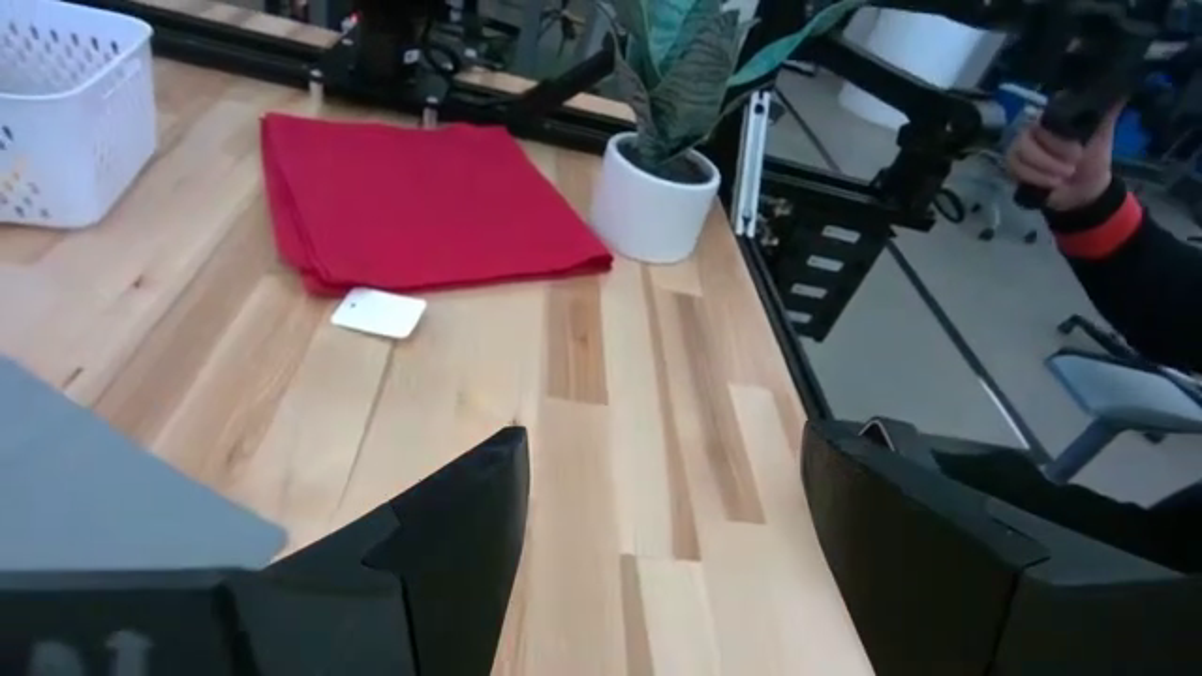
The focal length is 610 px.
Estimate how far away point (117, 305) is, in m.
0.332
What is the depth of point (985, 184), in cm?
349.2
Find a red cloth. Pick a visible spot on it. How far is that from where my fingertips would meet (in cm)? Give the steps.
Where the fingertips would meet: pixel (663, 450), depth ≈ 11.0 cm
Red cloth: pixel (416, 209), depth ≈ 46.4 cm
Ahead = object depth − fingertip depth = 46.4 − 11.0 = 35.4 cm
Right of the fingertips ≈ -15.6 cm
Down from the fingertips ≈ -12.2 cm
Distance = √(ahead² + right² + down²) = √(35.4² + (-15.6)² + (-12.2)²) = 40.6 cm
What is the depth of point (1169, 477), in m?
2.043
